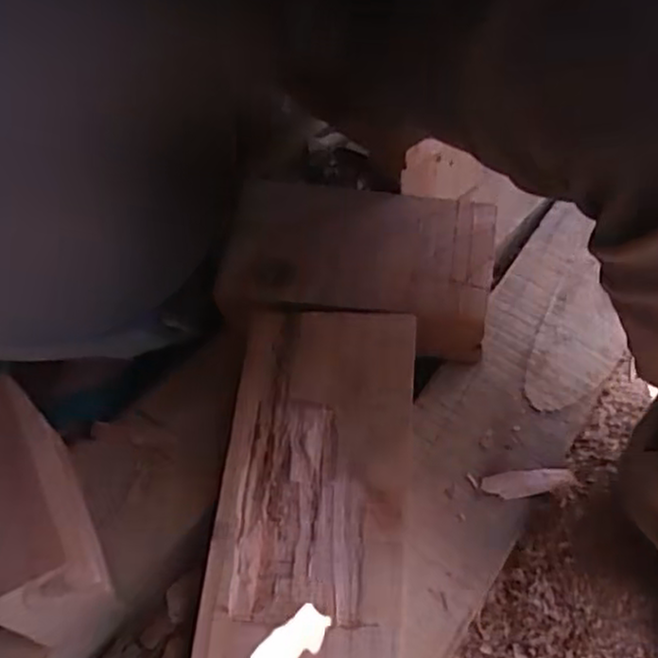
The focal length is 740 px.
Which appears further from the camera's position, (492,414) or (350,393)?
(492,414)

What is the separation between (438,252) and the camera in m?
0.57

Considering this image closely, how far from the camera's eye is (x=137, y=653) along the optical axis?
0.50 metres

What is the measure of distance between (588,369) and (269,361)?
0.841 ft

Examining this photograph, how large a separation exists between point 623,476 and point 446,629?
170 millimetres

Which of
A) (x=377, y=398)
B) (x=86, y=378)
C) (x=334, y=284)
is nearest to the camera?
(x=377, y=398)

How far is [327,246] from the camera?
0.57 metres

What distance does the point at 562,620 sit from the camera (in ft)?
1.73

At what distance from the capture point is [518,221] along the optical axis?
0.67m

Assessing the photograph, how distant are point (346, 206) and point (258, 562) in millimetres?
286

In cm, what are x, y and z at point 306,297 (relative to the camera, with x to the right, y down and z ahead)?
(-1.6, -2.3, 54.2)

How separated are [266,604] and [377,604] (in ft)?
0.22

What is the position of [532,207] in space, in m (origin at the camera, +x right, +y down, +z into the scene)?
(0.186, -0.111, 0.665)

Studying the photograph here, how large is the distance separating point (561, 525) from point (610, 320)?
0.567 ft

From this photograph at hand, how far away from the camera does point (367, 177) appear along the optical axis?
73.5cm

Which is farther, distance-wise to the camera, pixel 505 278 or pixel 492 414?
pixel 505 278

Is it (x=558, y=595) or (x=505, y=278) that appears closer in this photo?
(x=558, y=595)

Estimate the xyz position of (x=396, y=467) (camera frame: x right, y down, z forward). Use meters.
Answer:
(0.044, 0.090, 0.474)

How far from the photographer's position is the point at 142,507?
0.52 metres

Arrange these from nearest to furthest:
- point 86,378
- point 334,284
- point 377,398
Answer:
point 377,398 < point 334,284 < point 86,378

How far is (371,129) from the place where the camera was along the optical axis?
559mm

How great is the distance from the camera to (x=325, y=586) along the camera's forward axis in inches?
17.34

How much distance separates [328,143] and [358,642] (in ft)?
1.61
